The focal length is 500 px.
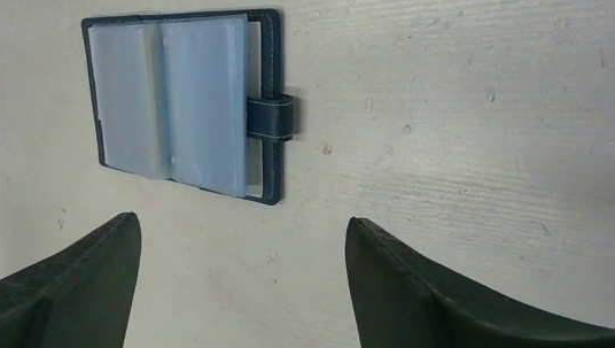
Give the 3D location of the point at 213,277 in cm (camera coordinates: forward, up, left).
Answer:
(32.2, -6.7, 6.2)

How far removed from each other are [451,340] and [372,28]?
0.179 meters

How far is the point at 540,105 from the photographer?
0.204m

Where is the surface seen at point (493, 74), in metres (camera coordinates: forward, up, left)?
(0.210, 0.041, -0.075)

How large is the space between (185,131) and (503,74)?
0.562 feet

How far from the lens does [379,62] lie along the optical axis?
232 millimetres

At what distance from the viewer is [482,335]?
67mm

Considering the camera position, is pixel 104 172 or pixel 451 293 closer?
pixel 451 293

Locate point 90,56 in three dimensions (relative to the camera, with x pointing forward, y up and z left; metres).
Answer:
(0.325, 0.081, 0.149)

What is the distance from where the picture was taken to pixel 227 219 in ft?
0.994

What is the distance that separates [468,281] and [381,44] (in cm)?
15.5

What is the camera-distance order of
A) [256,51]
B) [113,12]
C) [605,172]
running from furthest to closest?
1. [113,12]
2. [256,51]
3. [605,172]

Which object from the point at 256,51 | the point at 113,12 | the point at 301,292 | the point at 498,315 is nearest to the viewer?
the point at 498,315

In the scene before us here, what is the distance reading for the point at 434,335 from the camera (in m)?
0.082

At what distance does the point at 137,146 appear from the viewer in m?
0.312

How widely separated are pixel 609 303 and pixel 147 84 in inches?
9.95

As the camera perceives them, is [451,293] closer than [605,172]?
Yes

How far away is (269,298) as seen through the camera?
30.1 centimetres

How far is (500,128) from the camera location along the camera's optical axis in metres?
0.214

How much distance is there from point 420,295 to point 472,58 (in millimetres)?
149

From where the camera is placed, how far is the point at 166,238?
1.105ft

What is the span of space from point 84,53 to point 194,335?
0.705ft

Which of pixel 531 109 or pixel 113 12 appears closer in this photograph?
pixel 531 109
